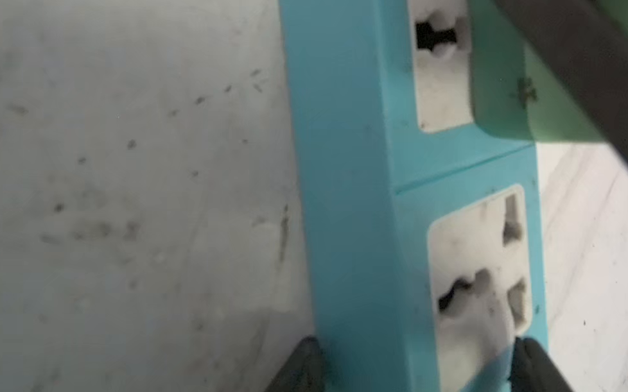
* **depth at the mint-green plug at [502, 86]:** 7.6cm
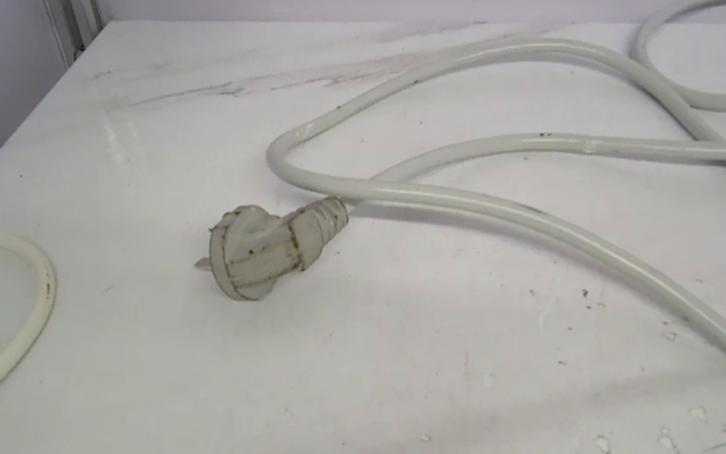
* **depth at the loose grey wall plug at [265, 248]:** 21.5cm
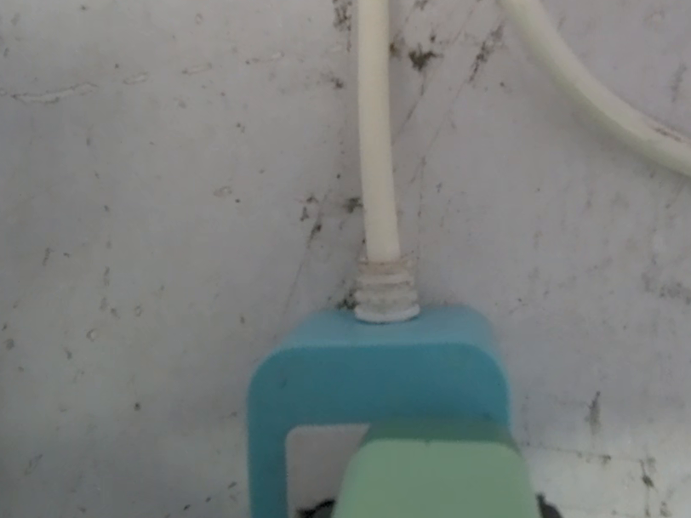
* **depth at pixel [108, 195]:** 14.6cm
